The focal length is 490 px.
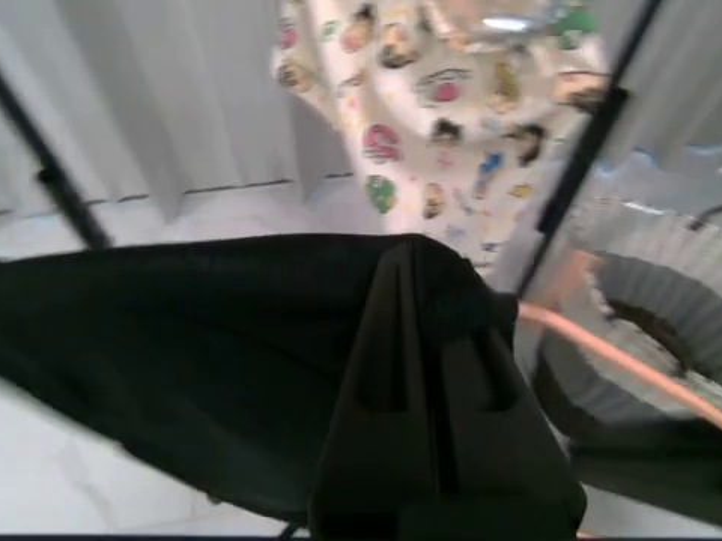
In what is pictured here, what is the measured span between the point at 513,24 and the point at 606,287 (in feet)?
2.967

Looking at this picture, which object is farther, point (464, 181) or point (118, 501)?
point (118, 501)

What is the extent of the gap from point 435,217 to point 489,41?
0.739ft

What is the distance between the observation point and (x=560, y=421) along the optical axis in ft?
3.586

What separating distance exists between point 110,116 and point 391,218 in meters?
0.902

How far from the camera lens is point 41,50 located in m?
1.084

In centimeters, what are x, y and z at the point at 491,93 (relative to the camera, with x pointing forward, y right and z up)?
(47.6, 12.8, 17.4)

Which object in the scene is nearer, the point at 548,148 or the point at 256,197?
the point at 548,148

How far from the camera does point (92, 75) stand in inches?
43.99

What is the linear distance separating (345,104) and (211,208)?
3.047 feet

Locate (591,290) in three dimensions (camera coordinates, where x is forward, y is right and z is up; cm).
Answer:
(83.5, 40.2, -3.6)

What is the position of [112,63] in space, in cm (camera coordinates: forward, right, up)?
(111.4, -56.4, 47.0)

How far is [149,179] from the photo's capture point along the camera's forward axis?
134.3cm

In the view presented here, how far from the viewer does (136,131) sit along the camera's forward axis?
4.102 ft

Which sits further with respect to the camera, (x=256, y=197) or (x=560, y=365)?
(x=256, y=197)

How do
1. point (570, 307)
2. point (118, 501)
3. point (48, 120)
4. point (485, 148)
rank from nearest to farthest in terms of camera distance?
point (485, 148) < point (570, 307) < point (118, 501) < point (48, 120)

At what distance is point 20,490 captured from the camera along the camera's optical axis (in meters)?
1.031

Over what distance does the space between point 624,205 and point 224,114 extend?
1010mm

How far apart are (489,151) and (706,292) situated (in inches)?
31.14

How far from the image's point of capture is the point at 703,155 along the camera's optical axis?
1.703m

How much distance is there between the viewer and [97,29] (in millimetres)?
1053

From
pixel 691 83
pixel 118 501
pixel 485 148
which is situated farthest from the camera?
pixel 691 83

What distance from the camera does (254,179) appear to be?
59.60 inches
